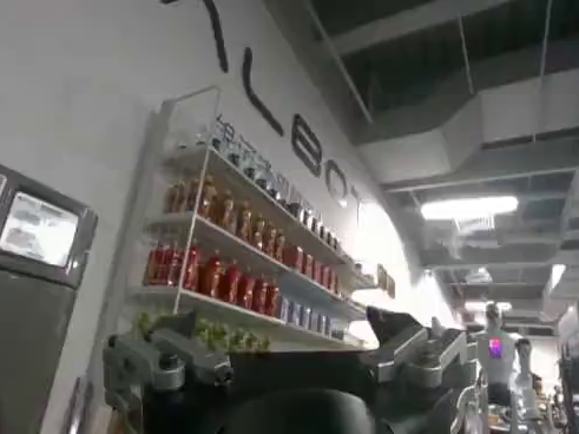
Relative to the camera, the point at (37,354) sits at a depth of 2 ft.
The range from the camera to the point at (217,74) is 8 ft.
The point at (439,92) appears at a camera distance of 15 ft.
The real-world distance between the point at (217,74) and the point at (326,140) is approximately 6 ft.
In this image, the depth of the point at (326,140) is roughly 13 ft.
